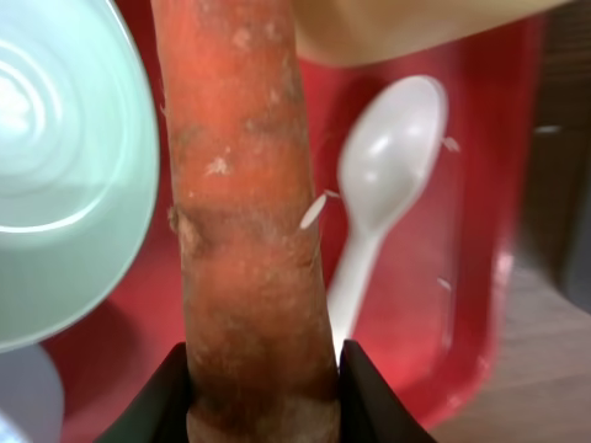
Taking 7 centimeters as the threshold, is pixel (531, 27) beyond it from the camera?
yes
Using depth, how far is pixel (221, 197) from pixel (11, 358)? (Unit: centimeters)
~11.6 centimeters
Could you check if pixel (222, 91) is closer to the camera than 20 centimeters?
yes
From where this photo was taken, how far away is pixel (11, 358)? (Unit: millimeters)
Estimated at 133 millimeters.
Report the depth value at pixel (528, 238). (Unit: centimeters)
Close to 17.6 centimeters.
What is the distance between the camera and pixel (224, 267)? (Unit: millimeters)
About 75 millimeters from the camera.
